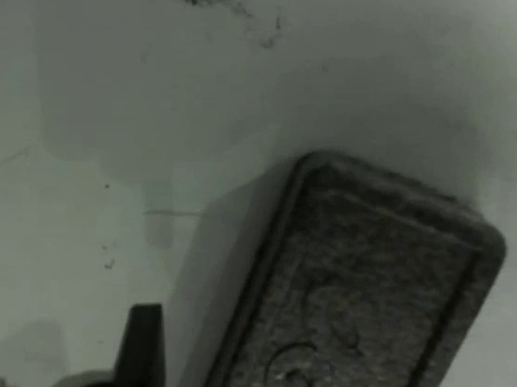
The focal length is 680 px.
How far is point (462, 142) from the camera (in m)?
0.181
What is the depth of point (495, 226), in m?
0.175
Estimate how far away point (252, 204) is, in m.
0.191
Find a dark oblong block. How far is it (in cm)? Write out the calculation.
Pixel: (351, 312)
Edges: (248, 275), (445, 374)
Span in the image = sqrt((445 - 248)**2 + (374 - 275)**2) = 220 px
Physical span ~ 5.8 cm
Distance = focal length * physical span / span in the image = 680 * 5.8 / 220 = 17.9 cm
